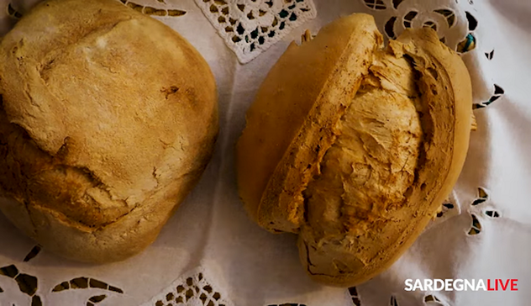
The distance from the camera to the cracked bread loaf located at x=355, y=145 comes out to 23 inches.
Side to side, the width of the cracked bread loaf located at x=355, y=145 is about 7 inches.
